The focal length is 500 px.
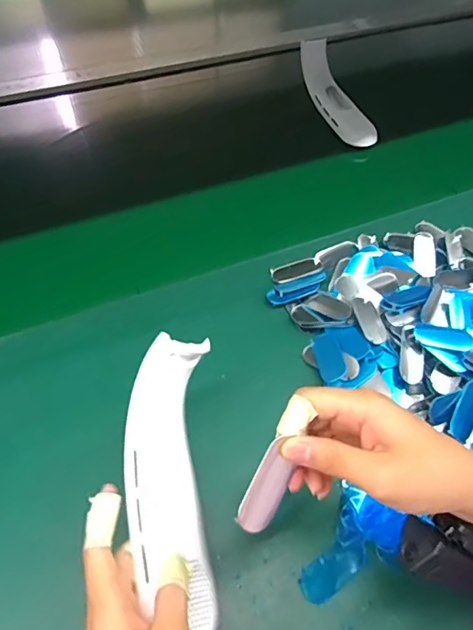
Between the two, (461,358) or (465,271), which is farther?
(465,271)

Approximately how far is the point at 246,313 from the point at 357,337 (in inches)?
4.54

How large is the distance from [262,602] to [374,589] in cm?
8.5

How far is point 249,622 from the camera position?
37.4 cm

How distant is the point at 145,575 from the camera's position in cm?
33.2

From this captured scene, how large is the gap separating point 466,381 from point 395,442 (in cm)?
21.5

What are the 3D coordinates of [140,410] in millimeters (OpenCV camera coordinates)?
(-68, 68, 367)

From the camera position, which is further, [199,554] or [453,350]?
[453,350]

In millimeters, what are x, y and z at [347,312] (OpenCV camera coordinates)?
(113, -3, 499)

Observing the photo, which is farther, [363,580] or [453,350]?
[453,350]

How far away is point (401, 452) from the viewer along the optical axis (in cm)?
28.3

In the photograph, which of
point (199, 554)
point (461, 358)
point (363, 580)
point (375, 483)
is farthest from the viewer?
point (461, 358)

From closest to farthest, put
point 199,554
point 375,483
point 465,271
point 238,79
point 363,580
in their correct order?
point 375,483 < point 199,554 < point 363,580 < point 465,271 < point 238,79

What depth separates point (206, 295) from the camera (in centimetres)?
51.9

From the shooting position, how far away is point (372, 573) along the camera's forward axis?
38.9 cm

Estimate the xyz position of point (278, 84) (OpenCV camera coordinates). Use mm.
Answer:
(62, -339, 707)

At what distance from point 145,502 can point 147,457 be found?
29mm

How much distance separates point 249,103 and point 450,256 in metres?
0.376

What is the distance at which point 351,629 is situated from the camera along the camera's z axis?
374 millimetres

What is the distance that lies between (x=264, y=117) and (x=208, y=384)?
1.459ft

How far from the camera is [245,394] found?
476mm

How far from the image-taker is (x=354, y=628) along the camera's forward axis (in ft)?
1.227

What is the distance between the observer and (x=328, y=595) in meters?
0.386
